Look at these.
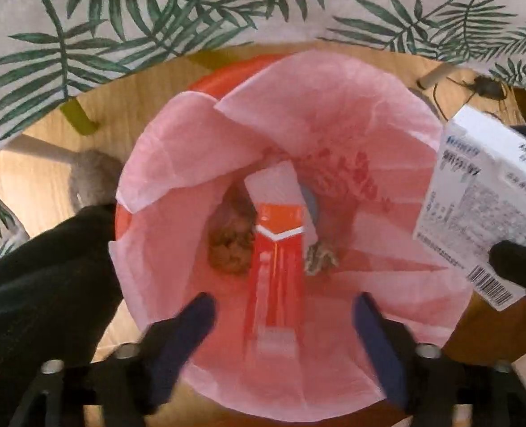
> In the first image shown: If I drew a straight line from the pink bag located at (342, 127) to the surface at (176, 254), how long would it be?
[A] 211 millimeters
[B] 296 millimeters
A
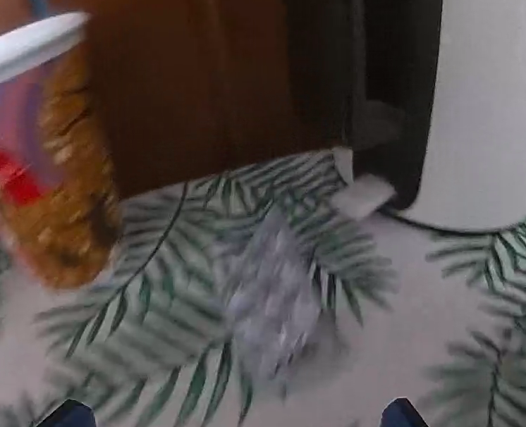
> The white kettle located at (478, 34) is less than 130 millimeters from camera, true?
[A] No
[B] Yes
A
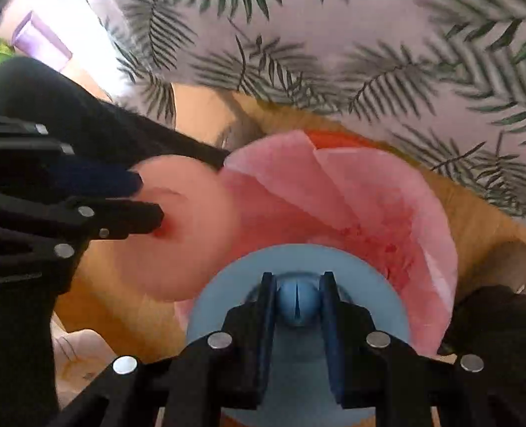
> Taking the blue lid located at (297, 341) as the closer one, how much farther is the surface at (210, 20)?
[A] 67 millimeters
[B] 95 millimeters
B
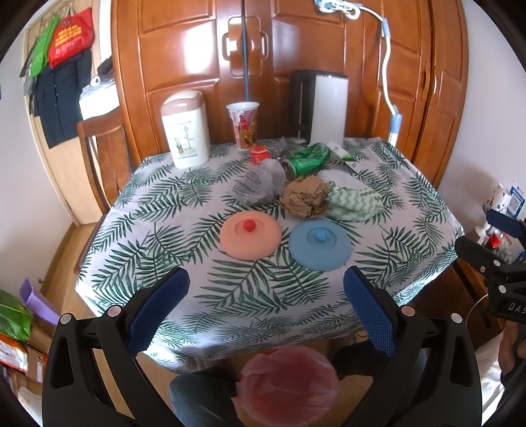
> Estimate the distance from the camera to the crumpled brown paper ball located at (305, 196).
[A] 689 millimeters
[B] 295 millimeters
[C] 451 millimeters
B
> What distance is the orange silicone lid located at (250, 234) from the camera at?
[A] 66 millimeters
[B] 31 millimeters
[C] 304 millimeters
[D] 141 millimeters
C
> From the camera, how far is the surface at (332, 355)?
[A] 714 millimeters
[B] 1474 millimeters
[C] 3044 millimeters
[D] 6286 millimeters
A
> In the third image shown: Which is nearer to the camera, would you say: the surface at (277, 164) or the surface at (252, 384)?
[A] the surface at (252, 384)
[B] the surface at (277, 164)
A
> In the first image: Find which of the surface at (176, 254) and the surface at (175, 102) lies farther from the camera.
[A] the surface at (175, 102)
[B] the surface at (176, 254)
B
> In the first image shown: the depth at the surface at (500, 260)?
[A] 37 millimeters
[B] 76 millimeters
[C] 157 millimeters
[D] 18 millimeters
B
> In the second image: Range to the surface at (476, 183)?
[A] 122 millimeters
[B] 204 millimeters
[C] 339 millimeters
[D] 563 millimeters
B
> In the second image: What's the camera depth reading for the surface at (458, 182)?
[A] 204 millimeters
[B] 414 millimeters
A
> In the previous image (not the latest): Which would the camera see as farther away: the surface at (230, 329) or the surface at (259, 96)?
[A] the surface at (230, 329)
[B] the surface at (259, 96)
B
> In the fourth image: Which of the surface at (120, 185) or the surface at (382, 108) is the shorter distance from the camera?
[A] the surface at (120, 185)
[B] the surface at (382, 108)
B
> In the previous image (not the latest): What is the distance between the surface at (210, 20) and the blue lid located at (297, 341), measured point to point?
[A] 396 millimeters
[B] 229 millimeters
B
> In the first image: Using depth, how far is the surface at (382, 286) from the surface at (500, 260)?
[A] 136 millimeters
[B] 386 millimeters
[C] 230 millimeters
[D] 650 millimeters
C
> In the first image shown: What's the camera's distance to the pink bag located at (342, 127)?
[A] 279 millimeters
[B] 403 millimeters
A
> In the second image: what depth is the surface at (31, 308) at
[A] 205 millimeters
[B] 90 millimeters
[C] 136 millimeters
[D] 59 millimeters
A
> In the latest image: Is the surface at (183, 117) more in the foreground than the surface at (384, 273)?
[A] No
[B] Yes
A
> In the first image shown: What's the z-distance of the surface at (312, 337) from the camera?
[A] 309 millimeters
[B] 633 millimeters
A
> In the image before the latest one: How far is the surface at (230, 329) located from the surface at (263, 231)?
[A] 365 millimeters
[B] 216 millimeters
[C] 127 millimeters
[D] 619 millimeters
A
